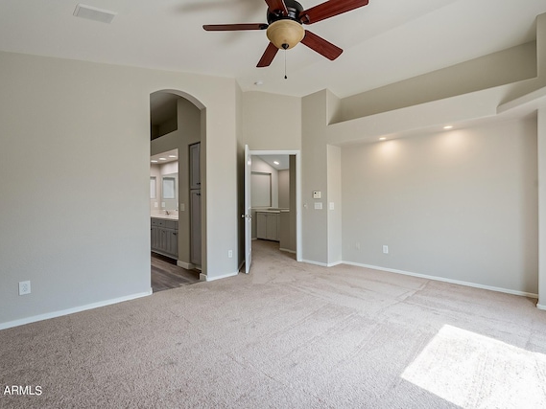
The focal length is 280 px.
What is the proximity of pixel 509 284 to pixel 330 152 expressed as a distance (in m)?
3.07

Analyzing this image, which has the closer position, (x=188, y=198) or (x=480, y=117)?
(x=480, y=117)

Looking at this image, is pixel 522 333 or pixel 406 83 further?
pixel 406 83

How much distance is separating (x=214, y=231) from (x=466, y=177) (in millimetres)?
3588

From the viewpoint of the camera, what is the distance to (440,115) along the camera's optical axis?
11.5 feet

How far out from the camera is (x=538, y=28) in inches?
111

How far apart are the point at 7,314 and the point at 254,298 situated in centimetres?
239

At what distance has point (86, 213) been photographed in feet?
10.3

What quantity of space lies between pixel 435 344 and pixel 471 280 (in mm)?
2040

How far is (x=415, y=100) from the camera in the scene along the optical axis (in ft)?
13.8

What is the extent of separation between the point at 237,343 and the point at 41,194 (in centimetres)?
246

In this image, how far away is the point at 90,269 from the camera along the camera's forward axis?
3.16 metres

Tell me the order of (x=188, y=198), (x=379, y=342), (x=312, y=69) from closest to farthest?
(x=379, y=342), (x=312, y=69), (x=188, y=198)

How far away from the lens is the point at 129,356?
7.03ft

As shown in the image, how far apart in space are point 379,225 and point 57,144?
4.46 m

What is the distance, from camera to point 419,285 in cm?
376

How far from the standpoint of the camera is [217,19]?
2708mm

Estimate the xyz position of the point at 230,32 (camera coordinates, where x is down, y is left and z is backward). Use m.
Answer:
(-1.78, 0.43, -2.90)

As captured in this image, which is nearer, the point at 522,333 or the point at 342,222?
the point at 522,333

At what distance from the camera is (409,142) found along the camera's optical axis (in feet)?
14.0

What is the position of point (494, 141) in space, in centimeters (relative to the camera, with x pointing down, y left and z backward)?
(-81, -283, -352)

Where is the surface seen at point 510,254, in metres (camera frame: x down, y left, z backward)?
(0.62, -2.97, -3.44)

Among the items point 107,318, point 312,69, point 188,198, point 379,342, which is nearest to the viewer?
point 379,342
